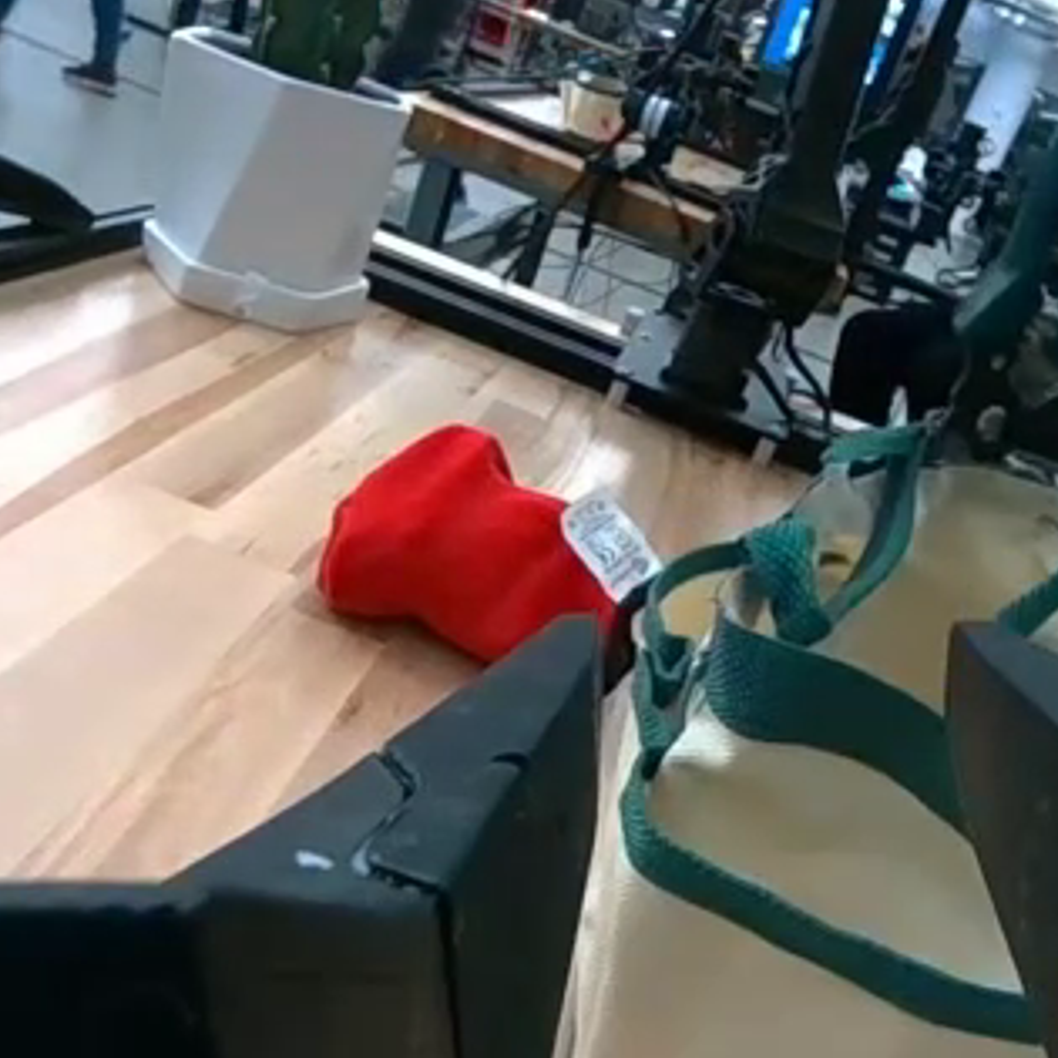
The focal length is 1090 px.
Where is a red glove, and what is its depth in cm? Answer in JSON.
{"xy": [445, 555], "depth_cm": 39.6}
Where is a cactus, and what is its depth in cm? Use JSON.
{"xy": [310, 11], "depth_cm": 59.7}
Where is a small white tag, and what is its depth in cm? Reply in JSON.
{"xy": [599, 532], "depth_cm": 39.0}
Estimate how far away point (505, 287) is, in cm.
84.4
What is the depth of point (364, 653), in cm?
39.6
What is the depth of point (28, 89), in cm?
384.8
